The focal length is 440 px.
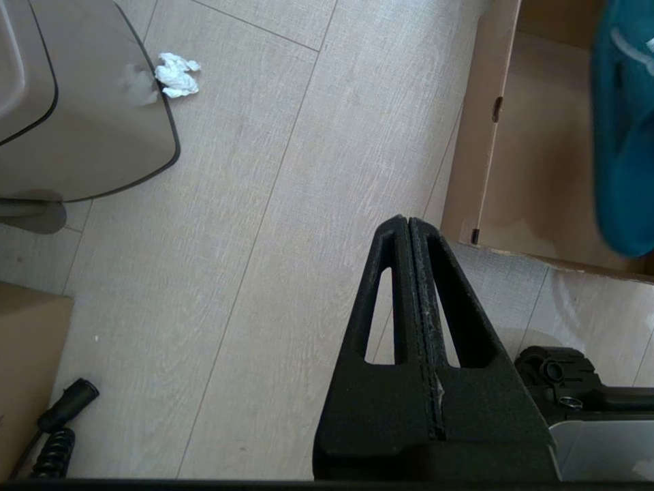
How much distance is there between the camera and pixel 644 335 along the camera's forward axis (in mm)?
671

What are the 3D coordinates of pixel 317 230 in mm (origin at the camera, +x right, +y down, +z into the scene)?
(-11, -21, 632)

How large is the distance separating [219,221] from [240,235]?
3.3 cm

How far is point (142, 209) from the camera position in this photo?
614 millimetres

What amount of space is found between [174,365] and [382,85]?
0.49 metres

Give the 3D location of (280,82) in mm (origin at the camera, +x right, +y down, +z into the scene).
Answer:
(-62, -221, 612)

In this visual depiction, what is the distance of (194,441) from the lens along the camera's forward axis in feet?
2.11

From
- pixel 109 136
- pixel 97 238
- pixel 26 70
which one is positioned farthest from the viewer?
pixel 97 238

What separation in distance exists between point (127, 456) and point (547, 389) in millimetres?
574

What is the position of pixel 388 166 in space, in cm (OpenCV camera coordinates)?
(8.9, -11.3, 63.1)

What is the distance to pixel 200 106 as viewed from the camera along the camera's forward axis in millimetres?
608

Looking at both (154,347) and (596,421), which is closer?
(596,421)

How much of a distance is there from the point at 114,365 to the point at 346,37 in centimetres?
55.0

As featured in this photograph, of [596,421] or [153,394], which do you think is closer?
[596,421]

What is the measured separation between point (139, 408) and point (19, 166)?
379 millimetres

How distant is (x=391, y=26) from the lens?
2.019ft

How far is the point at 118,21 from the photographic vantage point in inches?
19.97

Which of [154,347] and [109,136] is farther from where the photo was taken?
[154,347]

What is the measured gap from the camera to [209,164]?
61.5 centimetres

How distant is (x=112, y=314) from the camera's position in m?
0.62

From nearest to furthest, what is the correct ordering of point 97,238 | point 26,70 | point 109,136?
point 26,70, point 109,136, point 97,238

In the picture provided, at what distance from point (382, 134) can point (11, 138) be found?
429mm

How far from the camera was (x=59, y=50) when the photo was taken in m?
0.32
